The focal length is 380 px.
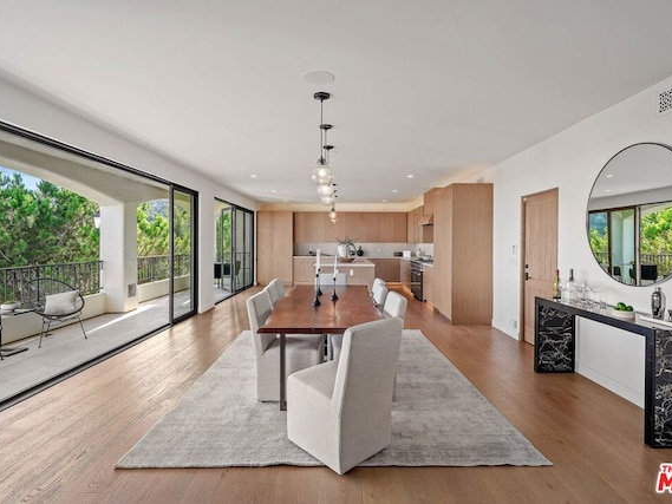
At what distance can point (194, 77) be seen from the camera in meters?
2.86

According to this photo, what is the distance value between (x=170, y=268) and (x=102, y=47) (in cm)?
385

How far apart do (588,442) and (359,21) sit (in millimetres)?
3011

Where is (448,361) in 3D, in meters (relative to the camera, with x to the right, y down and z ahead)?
(1.23, 1.20, 4.15)

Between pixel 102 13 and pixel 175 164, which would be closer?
pixel 102 13

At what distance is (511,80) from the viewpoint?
2883 mm

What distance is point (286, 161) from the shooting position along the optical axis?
5796mm

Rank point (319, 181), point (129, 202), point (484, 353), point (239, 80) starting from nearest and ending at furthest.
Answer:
point (239, 80)
point (319, 181)
point (484, 353)
point (129, 202)

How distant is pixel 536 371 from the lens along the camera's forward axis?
3.90 meters

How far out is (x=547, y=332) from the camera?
3.91 meters

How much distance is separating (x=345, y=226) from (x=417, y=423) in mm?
9082

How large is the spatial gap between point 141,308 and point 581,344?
23.8 ft

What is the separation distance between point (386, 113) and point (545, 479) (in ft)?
10.2

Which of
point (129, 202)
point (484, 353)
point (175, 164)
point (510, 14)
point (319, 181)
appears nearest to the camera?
point (510, 14)

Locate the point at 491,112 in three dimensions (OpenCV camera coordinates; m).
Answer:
(1.48, -1.33, 3.61)

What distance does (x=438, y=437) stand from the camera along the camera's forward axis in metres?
2.55

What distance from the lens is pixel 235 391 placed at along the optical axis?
333 cm

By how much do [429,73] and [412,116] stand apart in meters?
0.96

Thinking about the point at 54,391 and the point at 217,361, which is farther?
the point at 217,361

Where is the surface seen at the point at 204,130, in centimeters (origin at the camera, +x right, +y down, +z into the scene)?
(-147, -136, 424)

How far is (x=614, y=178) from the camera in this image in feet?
11.1

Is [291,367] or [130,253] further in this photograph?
[130,253]

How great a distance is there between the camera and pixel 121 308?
22.9 feet
